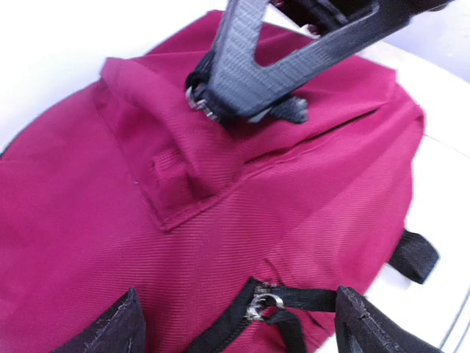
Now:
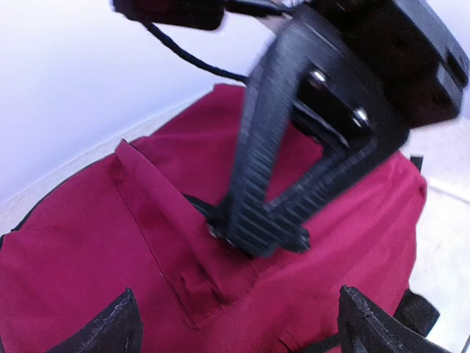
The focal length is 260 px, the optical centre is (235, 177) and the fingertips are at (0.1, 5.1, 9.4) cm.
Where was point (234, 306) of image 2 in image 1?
[213, 202]
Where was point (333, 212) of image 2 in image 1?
[328, 111]
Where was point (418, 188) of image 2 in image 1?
[416, 118]
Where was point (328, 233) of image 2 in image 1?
[322, 138]
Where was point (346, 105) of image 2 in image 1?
out of view
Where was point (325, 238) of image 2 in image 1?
[319, 143]
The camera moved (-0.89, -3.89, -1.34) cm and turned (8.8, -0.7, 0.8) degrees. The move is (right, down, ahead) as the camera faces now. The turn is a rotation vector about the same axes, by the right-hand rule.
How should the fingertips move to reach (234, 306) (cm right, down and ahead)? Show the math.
Same point in image 1: (213, 202)
Lens distortion: too large to triangulate
Depth by eye ≈ 12.6 cm
Right of the camera ≈ -0.1 cm
Down from the camera ≈ 6.8 cm
Offset = (right, down, depth) - fingertips = (-0.1, 6.8, 12.6) - (0.1, 5.1, 9.4) = (-0.2, 1.7, 3.2) cm
Between the fingers? no
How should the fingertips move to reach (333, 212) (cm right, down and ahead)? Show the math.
Same point in image 1: (328, 111)
Lens distortion: too large to triangulate
Depth by eye ≈ 14.6 cm
Right of the camera ≈ 5.8 cm
Down from the camera ≈ 2.1 cm
Offset = (right, down, depth) - fingertips = (5.8, 2.1, 14.6) - (0.1, 5.1, 9.4) = (5.7, -3.0, 5.2) cm
Between the fingers? no
